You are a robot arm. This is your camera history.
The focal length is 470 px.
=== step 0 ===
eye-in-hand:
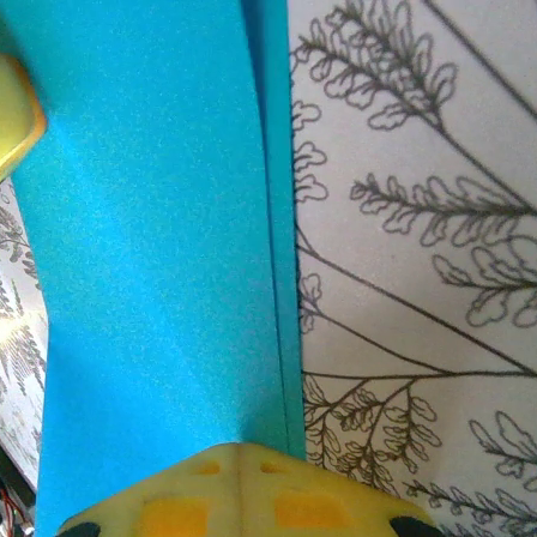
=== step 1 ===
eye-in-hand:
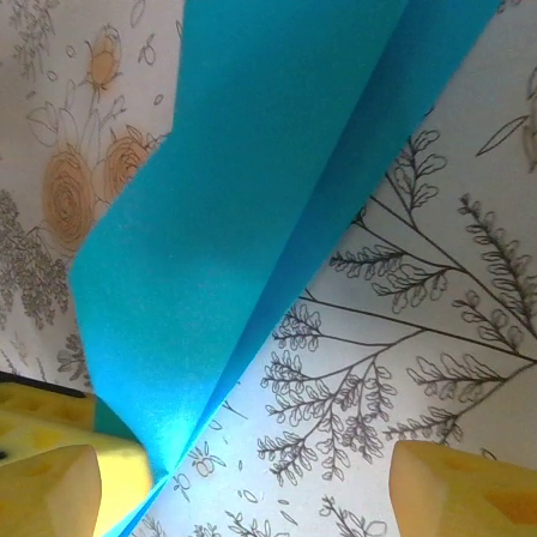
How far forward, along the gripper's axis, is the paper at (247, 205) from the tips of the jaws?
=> 33 mm
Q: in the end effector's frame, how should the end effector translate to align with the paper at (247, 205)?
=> Right: 1 mm, then up: 44 mm
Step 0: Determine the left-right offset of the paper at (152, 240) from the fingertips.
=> Left: 17 mm
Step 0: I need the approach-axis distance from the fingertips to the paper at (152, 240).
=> 10 mm
